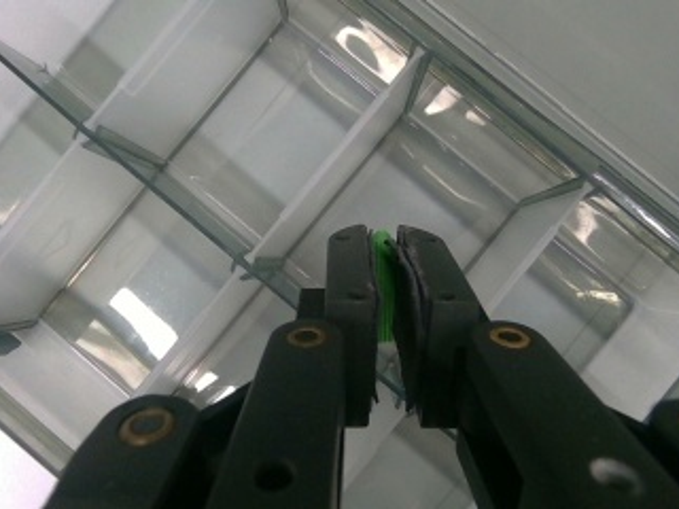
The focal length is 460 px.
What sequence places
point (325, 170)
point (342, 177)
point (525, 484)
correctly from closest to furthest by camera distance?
point (525, 484) < point (325, 170) < point (342, 177)

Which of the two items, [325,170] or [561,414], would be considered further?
[325,170]

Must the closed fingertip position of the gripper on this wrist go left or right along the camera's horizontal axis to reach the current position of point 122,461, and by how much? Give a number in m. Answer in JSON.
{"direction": "left", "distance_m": 0.034}

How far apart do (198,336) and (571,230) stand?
0.115 m

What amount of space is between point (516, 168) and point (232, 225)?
9.0 centimetres

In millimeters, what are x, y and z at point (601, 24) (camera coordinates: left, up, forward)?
(-82, 72, 142)

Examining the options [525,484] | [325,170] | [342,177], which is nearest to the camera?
[525,484]

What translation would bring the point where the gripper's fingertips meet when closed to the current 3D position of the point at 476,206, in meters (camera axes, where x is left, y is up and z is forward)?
(-0.032, 0.021, 0.031)

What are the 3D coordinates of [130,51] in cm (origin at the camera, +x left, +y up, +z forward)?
(6.7, 6.5, 14.7)

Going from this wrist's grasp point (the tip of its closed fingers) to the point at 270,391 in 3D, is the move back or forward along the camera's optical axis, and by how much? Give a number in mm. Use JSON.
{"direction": "back", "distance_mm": 53}

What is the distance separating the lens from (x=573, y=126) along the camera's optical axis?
14.2 cm

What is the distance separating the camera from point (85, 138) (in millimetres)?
105

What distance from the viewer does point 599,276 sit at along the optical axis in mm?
141

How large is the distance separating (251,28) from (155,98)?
0.036 m

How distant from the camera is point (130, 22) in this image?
0.147 m

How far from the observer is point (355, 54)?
144 mm

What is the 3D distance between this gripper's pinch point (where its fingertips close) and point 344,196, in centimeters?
4.1

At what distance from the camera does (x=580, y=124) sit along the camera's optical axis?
0.142 metres

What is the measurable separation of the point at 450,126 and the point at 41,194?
4.43 inches

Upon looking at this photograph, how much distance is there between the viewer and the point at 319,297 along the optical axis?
0.276 feet

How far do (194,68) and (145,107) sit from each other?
17mm

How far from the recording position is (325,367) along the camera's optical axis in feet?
0.210

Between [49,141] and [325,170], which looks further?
[49,141]

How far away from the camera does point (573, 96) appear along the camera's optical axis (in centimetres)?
14.2

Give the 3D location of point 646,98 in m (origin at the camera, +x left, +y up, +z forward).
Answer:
(-0.095, 0.049, 0.141)

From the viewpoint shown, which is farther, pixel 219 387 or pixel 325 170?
pixel 219 387

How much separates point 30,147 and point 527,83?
0.159 metres
